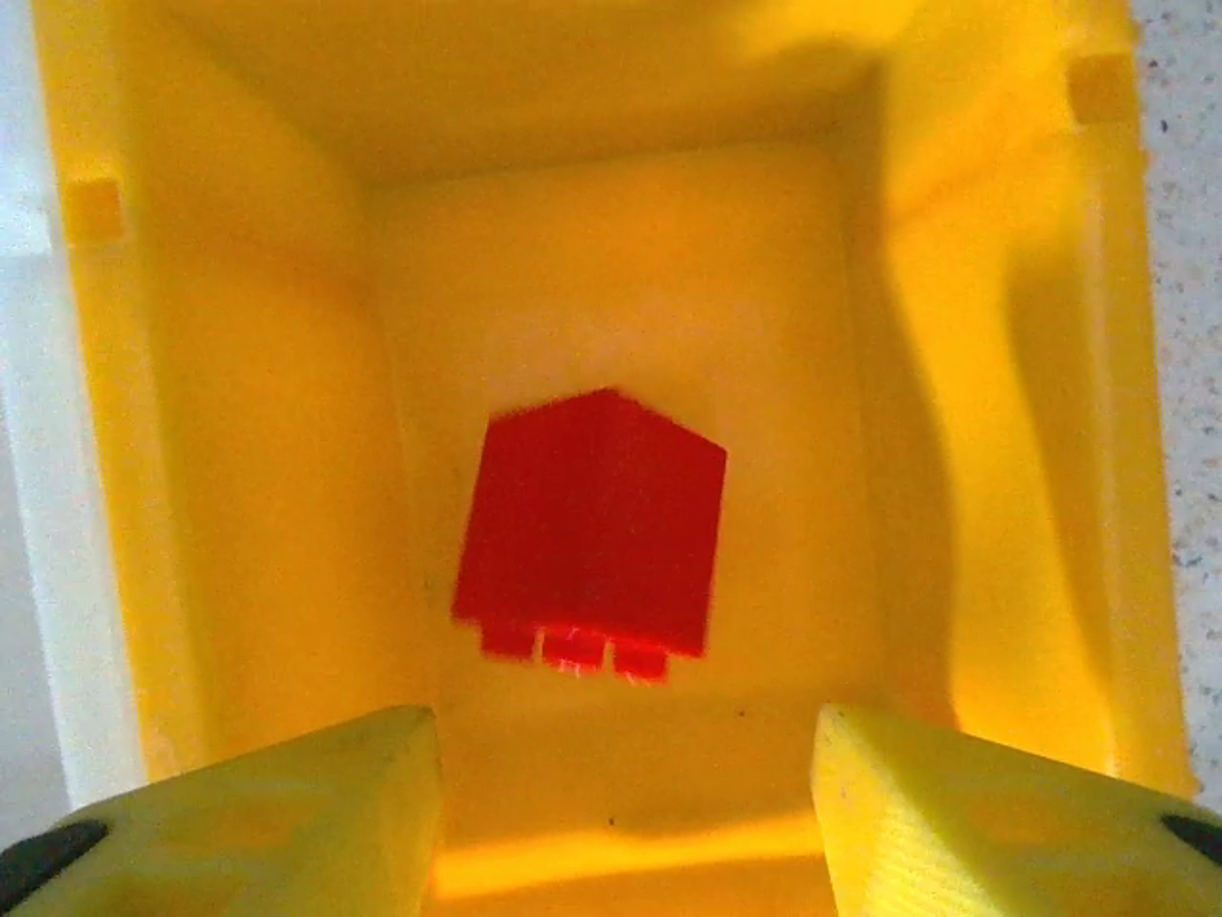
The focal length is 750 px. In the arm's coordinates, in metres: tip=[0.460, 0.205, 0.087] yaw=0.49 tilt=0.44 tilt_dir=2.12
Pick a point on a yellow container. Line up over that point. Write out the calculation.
Yellow container: pixel (230, 383)
Spot straight below the gripper: (629, 669)
Gap right in the picture ≈ -0.052 m
Gap up in the picture ≈ 0.046 m
Picture right, in the arm's axes = (cos(yaw), sin(yaw)) = (cos(0.49), sin(0.49)) = (0.882, 0.471)
Picture up, in the arm's axes = (-sin(yaw), cos(yaw)) = (-0.471, 0.882)
Move = gap right × picture right + gap up × picture up = -0.052 × (0.882, 0.471) + 0.046 × (-0.471, 0.882) = (-0.068, 0.016) m
Goal = tip + move = (0.460, 0.205) + (-0.068, 0.016) = (0.392, 0.221) m
Length of the move = √((-0.068)² + 0.016²) = 0.070 m
Lined up to begin with (within 0.02 m)? 0.070 ≥ 0.02, so no
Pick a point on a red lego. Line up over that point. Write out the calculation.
Red lego: pixel (592, 526)
Spot straight below the gripper: (629, 669)
Gap right in the picture ≈ -0.006 m
Gap up in the picture ≈ 0.025 m
Picture right, in the arm's axes = (cos(yaw), sin(yaw)) = (cos(0.49), sin(0.49)) = (0.882, 0.471)
Picture up, in the arm's axes = (-sin(yaw), cos(yaw)) = (-0.471, 0.882)
Move = gap right × picture right + gap up × picture up = -0.006 × (0.882, 0.471) + 0.025 × (-0.471, 0.882) = (-0.017, 0.019) m
Goal = tip + move = (0.460, 0.205) + (-0.017, 0.019) = (0.443, 0.224) m
Length of the move = √((-0.017)² + 0.019²) = 0.025 m
Lined up to begin with (within 0.02 m)? 0.025 ≥ 0.02, so no
